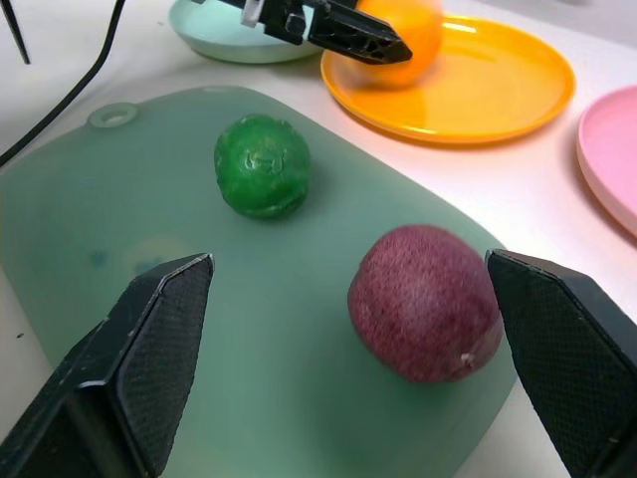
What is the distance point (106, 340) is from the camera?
0.061 m

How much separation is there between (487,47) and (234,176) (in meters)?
0.286

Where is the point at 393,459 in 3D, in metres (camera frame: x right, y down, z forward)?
(0.030, 0.082, 0.144)

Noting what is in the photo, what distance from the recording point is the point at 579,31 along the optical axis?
0.385 meters

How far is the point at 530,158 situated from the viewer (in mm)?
260

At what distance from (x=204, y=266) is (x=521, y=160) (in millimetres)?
240

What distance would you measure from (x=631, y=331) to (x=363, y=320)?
9.9 cm

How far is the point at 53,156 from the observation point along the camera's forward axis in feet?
0.887

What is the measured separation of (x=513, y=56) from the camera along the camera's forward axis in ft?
1.107

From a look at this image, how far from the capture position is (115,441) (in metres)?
0.058

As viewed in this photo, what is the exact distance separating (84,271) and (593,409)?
0.221 metres

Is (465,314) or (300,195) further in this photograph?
(300,195)

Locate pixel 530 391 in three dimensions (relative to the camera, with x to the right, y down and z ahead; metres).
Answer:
(0.045, 0.032, 0.081)

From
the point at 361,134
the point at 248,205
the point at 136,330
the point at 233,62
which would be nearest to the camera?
the point at 136,330

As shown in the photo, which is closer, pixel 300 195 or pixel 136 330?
pixel 136 330

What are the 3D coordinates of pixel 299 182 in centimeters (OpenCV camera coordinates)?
(-0.7, -2.9, 20.2)

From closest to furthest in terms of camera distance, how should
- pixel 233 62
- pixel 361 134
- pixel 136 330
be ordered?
pixel 136 330 < pixel 361 134 < pixel 233 62

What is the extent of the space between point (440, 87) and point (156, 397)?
317mm

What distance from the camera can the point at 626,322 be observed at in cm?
6.3

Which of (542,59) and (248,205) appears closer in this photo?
(248,205)

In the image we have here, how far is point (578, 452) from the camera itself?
6.7cm

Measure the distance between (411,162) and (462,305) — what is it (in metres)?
0.147

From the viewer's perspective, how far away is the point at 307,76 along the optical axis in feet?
1.118
